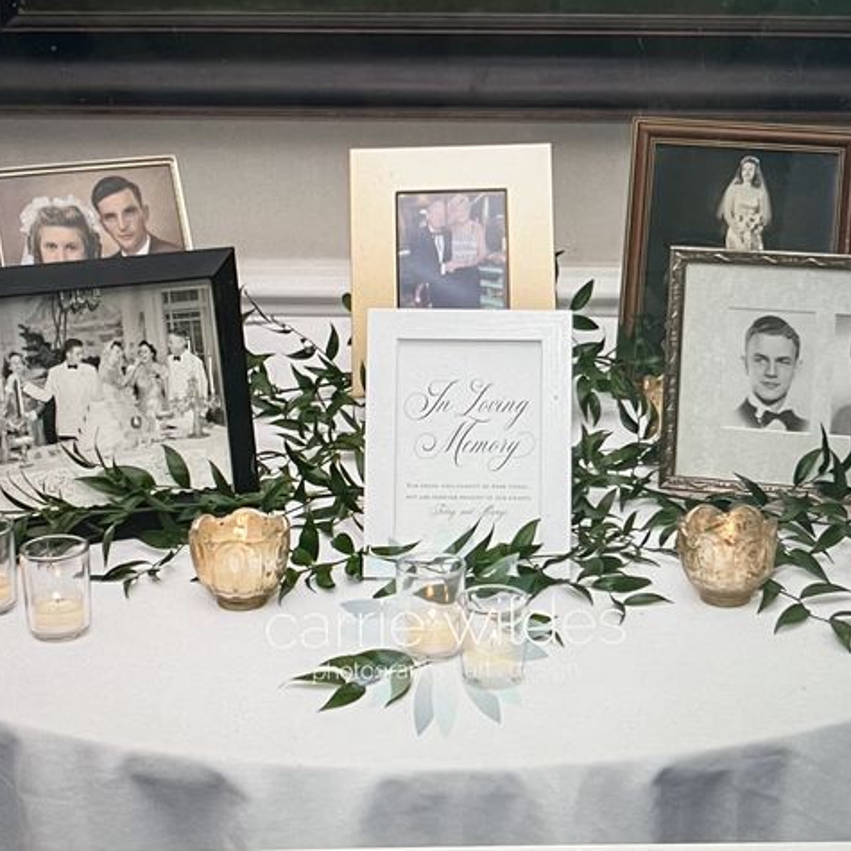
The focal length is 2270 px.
the black picture frame at 61,280 ↔ the framed photograph at 72,375 distance (centimetres): 7
the glass votive holder at 429,604 ↔ the gold picture frame at 817,366 distance (centimetres): 41
the gold mercury glass votive at 240,556 width (real) (centimetres): 7
the gold mercury glass votive at 240,556 depth from viewpoint (centimetres): 158
required jaw opening for the glass votive holder at 429,604 (centimetres): 4
